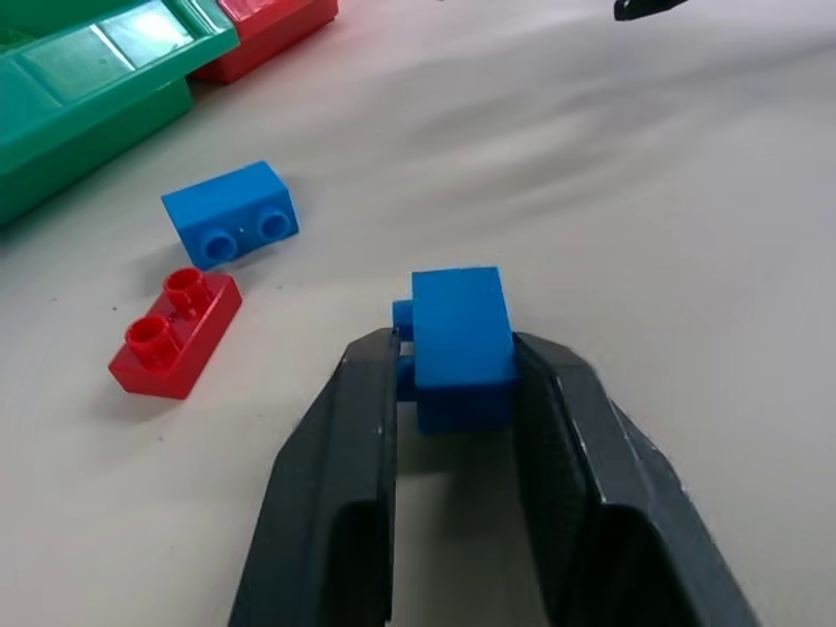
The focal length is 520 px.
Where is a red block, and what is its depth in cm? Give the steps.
Position in the image: (170, 345)
Edge pixels: (146, 314), (210, 352)
Size in pixels = √((210 − 146)² + (352 − 314)²) = 74 px
True size ≈ 1.7 cm
Depth = focal length × true size / size in pixels = 520 × 1.7 / 74 = 11.9 cm
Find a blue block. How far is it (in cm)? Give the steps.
Position in the image: (239, 212)
Edge pixels: (179, 234), (289, 193)
Size in pixels = √((289 − 179)² + (234 − 193)²) = 117 px
True size ≈ 3.2 cm
Depth = focal length × true size / size in pixels = 520 × 3.2 / 117 = 14.2 cm
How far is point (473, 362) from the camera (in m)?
0.091
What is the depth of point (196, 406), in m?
0.115
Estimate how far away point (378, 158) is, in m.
0.183
